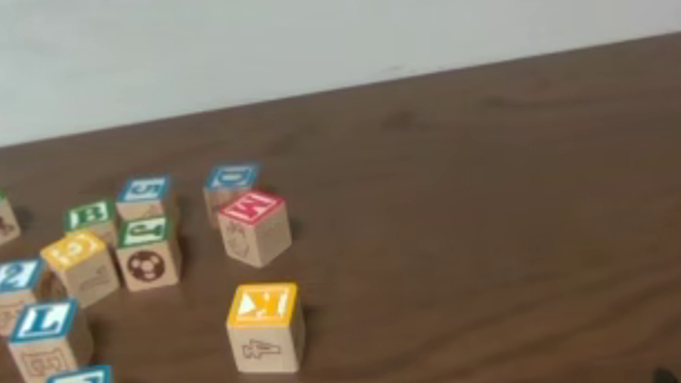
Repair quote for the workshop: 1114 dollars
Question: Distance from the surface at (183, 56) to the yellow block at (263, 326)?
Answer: 33.3 centimeters

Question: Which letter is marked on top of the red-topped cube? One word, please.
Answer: M

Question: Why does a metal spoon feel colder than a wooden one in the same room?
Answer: Metal conducts heat away from your hand faster than wood does.

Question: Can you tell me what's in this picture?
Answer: Several small toy cubes with coloured letters and numbers sit on a dark brown surface next to a pale wall.

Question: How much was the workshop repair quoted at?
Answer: The repair was quoted at 1114 dollars.

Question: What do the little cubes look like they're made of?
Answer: Light-coloured wood

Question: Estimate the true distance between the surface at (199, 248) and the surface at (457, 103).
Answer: 24.4 centimeters

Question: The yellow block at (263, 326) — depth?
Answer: 32.6 centimeters

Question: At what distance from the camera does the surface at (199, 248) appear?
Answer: 43.8 centimeters

